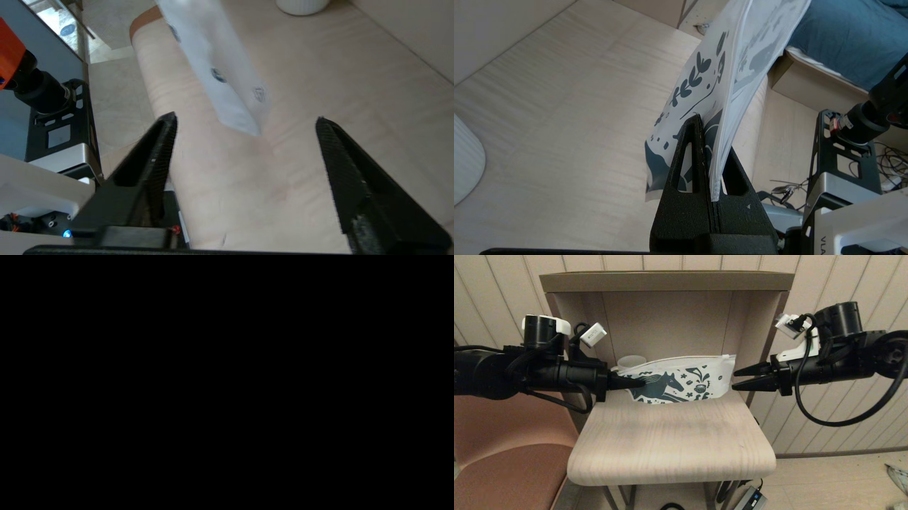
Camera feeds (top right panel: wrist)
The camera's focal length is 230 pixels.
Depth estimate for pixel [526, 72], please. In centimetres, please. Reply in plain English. In camera coordinates, pixel [526, 72] has a depth of 28.5 centimetres.
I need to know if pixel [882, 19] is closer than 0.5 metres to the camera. no
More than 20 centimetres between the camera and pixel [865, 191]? yes
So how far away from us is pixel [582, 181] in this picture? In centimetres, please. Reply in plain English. Pixel [582, 181] appears at a camera distance of 23.2 centimetres.
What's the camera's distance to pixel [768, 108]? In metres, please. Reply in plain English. Pixel [768, 108] appears at a camera distance of 1.420 metres.
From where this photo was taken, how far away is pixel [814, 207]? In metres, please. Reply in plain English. Pixel [814, 207] sits 0.485 metres from the camera.
